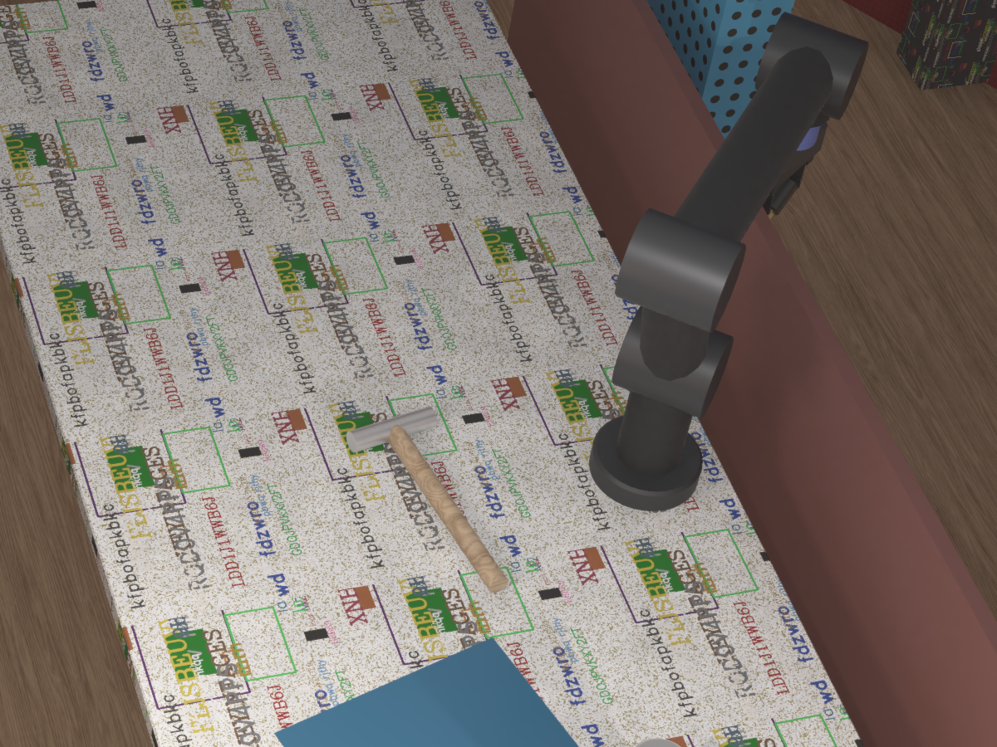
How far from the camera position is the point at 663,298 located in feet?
9.950

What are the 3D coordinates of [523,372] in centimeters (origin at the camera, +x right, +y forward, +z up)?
(3.0, 353.0, 0.2)

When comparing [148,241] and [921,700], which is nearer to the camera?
[921,700]

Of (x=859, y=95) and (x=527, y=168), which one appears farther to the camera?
(x=859, y=95)

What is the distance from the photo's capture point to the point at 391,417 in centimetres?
341.7

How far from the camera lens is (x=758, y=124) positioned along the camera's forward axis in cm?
329.7

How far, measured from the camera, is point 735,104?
387.7 centimetres

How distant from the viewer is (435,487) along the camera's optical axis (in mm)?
3341

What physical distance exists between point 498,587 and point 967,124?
7.486 ft

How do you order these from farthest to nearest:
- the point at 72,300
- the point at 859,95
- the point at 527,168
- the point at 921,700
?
the point at 859,95 → the point at 527,168 → the point at 72,300 → the point at 921,700

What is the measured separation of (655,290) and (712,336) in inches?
9.99

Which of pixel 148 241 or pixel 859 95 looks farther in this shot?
pixel 859 95

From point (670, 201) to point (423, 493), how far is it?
623mm

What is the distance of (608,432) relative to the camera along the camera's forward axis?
11.253ft

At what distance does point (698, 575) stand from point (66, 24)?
121.3cm

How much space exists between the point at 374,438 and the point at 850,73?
0.736m

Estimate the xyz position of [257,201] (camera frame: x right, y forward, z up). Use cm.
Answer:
(-31.3, 367.9, 22.3)

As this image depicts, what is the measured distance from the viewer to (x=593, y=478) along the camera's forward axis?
341.4cm

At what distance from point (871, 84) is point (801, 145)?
1749 mm

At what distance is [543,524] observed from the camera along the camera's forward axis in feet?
11.019

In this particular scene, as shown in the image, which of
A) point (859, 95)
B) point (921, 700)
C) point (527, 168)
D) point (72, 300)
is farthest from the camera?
point (859, 95)

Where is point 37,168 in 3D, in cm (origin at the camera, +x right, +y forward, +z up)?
(-59.4, 366.3, 26.5)

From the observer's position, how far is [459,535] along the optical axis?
129.93 inches
